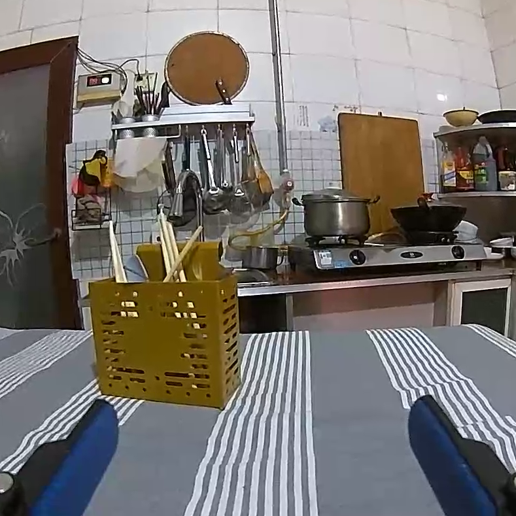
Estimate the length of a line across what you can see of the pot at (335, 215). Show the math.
Actual span ≈ 16.8 cm
Edges: (335, 189), (336, 237)
Apparent span = √((336 - 335)² + (237 - 189)²) = 48 px
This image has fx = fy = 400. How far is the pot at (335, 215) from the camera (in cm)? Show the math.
Distance = focal length × actual span / apparent span = 400 × 16.8 / 48 = 140.0 cm
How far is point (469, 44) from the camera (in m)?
1.764
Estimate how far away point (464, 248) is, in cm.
132.8
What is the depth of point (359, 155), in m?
1.705
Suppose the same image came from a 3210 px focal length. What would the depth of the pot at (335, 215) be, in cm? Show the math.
Distance = focal length × actual span / apparent span = 3210 × 16.8 / 48 = 1123.5 cm
